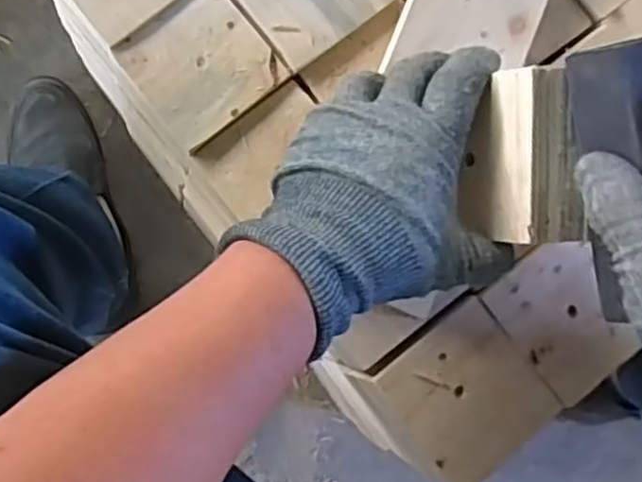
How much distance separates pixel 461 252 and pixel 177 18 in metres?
0.248

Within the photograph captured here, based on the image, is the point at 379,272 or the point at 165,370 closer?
the point at 165,370

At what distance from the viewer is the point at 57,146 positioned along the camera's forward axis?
69.9 cm

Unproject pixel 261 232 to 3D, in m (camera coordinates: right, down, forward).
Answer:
(-0.030, -0.004, 0.352)

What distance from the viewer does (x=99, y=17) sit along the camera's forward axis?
470 mm

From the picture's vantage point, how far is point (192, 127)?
1.574 ft

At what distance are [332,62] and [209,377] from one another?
28.6 centimetres

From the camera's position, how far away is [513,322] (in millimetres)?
514

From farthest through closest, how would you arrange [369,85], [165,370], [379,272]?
1. [369,85]
2. [379,272]
3. [165,370]

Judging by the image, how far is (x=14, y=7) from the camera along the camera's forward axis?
761mm

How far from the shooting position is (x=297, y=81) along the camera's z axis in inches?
19.79

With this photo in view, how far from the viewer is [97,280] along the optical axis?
55.7cm

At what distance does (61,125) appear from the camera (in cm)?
70.9

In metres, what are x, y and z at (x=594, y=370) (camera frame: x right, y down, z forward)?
(0.172, 0.082, 0.527)

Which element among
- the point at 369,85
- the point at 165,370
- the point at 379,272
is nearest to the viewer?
the point at 165,370

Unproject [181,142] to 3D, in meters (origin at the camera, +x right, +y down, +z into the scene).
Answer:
(-0.095, -0.067, 0.478)

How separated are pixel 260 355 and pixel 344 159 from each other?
123mm

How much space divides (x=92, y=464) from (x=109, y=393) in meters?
0.030

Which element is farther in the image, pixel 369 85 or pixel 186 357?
pixel 369 85

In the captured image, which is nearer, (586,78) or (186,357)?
(186,357)

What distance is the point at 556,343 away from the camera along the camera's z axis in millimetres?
521

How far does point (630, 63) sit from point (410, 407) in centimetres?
24.1

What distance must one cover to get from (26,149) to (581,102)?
1.727ft
